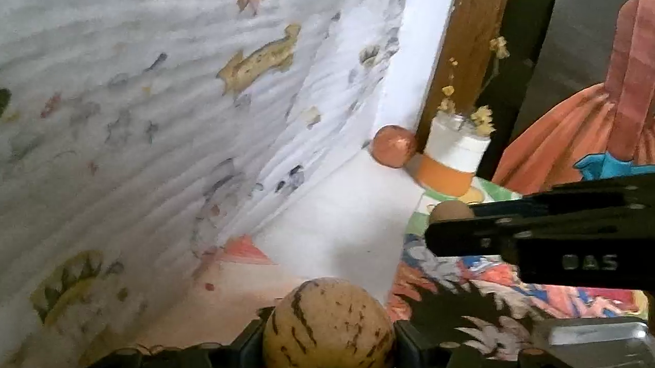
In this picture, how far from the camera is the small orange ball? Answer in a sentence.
The small orange ball is at a depth of 0.522 meters.
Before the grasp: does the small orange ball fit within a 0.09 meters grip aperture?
Yes.
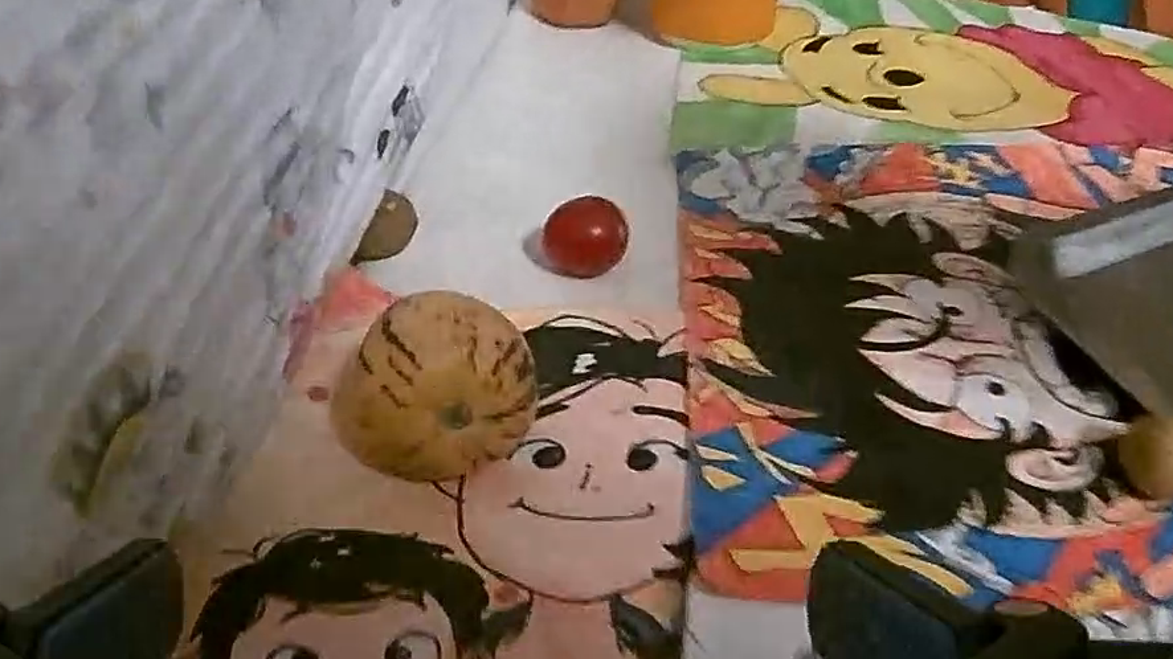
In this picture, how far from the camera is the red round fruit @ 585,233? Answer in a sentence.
The red round fruit @ 585,233 is at a depth of 0.358 meters.
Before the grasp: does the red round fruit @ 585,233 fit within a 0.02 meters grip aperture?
No.
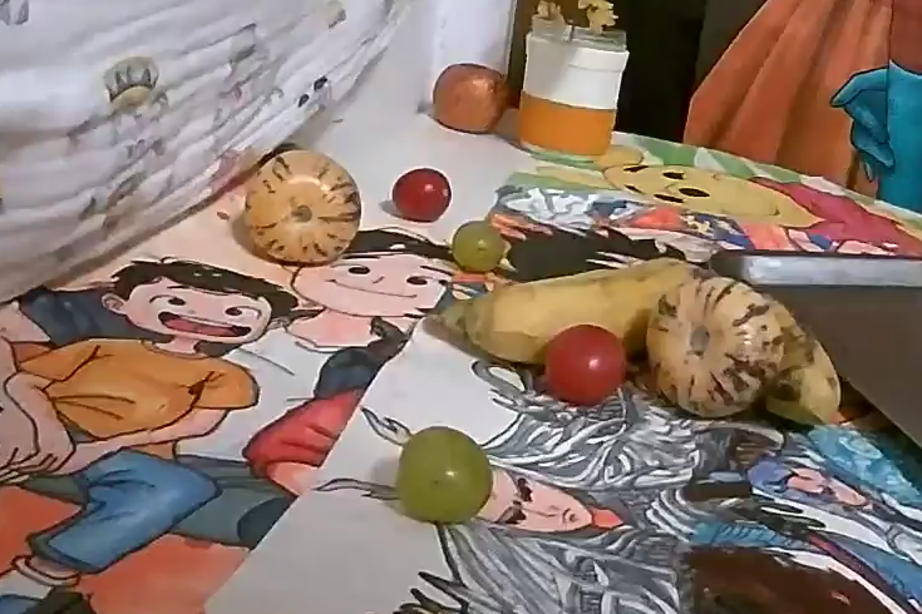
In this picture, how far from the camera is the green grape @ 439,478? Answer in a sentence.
The green grape @ 439,478 is at a depth of 0.242 meters.
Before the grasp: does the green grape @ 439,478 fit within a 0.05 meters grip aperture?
Yes.
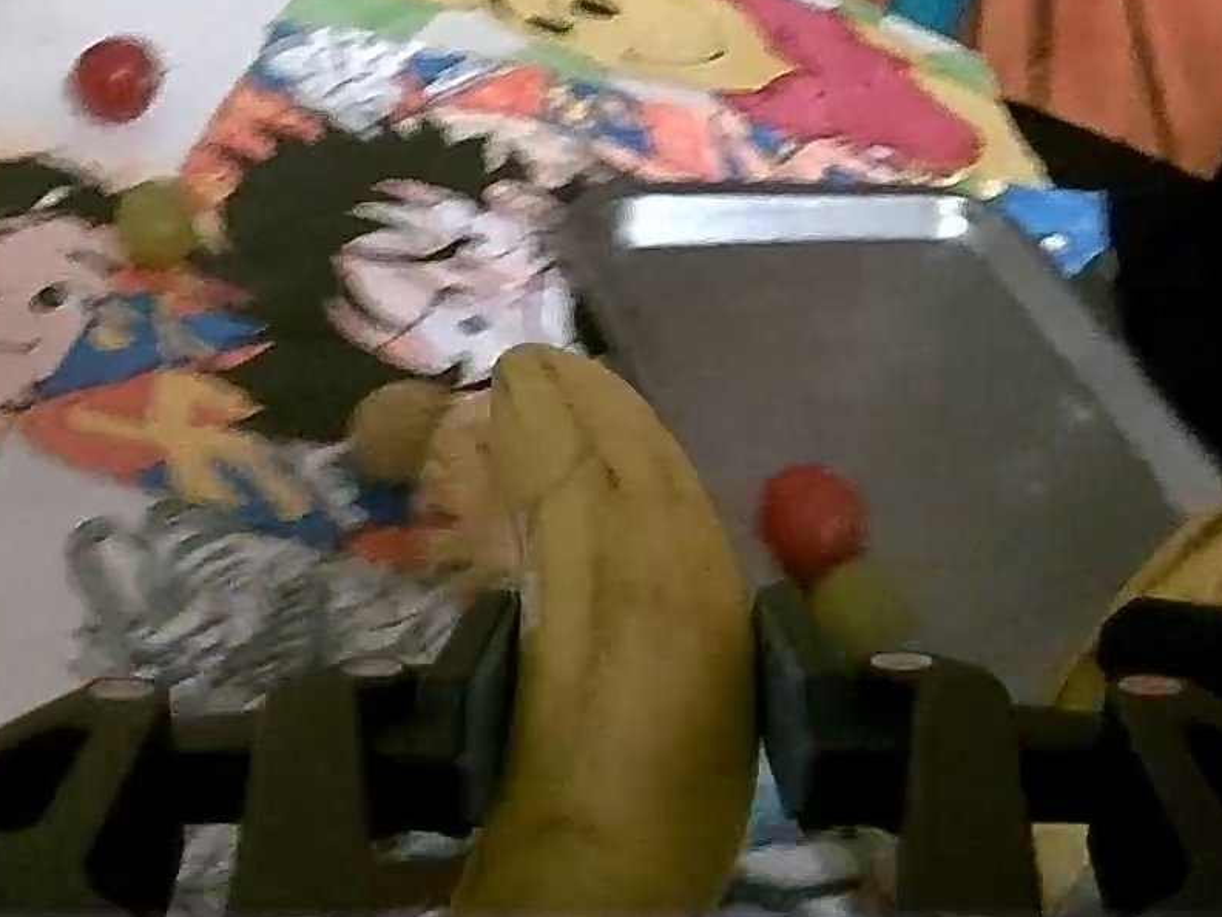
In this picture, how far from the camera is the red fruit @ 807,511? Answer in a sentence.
The red fruit @ 807,511 is at a depth of 0.294 meters.
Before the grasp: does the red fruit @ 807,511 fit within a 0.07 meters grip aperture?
Yes.
